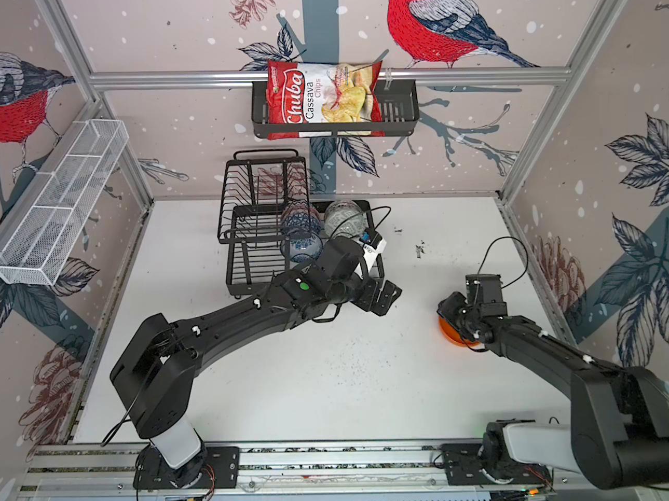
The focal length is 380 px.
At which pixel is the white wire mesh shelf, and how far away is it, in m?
(42, 240), 0.730 m
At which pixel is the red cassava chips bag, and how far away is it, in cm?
(298, 92), 90.5 cm
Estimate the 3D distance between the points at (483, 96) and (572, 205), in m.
0.367
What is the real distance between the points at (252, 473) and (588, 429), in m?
0.586
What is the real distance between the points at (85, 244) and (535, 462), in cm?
104.9
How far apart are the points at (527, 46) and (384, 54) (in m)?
0.344
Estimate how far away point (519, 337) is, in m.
0.607
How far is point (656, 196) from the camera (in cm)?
73.1
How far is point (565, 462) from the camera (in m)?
0.506
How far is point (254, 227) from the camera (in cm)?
90.7
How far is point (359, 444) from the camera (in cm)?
77.7
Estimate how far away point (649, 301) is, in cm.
75.4
